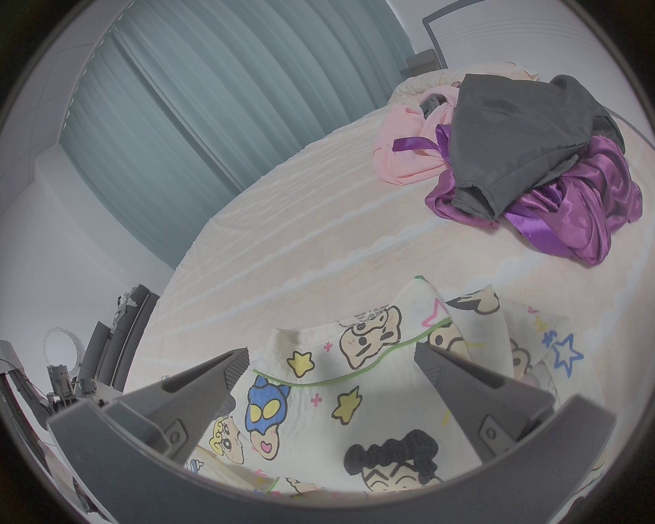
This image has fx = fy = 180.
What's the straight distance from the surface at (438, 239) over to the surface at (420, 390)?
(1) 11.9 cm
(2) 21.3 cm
(1) 11.9 cm
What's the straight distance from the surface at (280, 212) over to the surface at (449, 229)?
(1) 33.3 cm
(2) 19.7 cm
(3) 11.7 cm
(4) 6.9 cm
(1) 33.3 cm
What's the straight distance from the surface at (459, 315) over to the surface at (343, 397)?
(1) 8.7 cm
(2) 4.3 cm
(1) 8.7 cm
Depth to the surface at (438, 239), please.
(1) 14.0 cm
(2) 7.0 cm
(1) 14.0 cm
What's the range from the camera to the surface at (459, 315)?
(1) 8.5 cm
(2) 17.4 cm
(1) 8.5 cm
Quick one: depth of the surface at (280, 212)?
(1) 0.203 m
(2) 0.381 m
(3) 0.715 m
(2) 0.381 m
